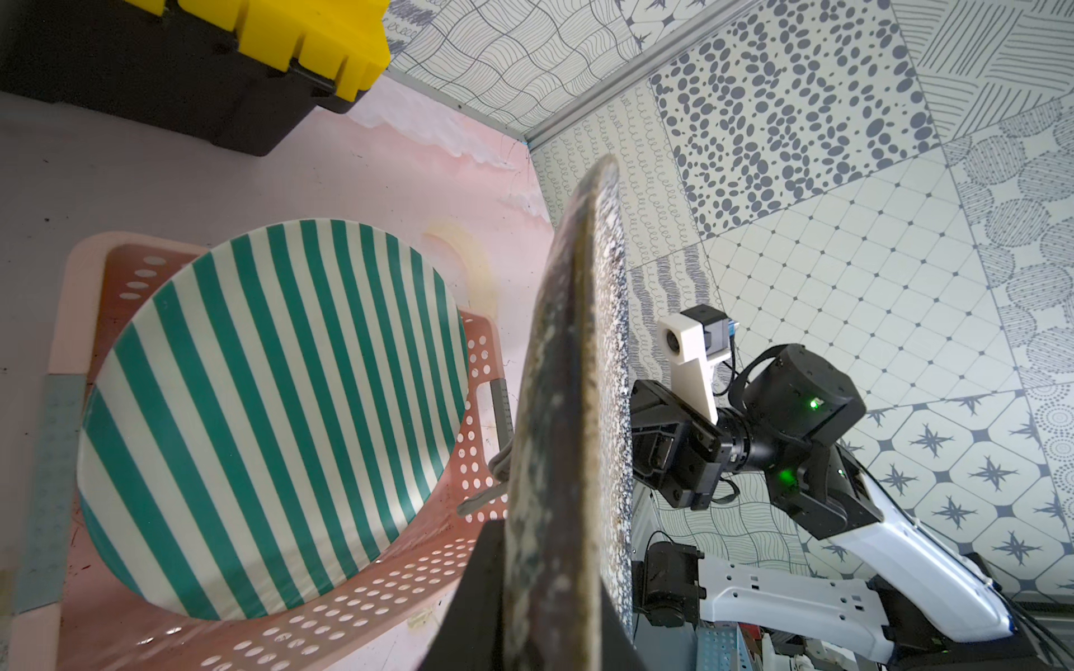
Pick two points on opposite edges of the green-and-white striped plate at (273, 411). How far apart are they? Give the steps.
True size ≈ 24.1 cm
Edge pixels: (149, 300), (395, 537)
Size in the image = √((395 - 149)² + (537 - 300)²) = 342 px
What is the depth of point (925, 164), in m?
0.568
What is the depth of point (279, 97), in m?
0.262
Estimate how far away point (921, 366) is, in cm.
60.2
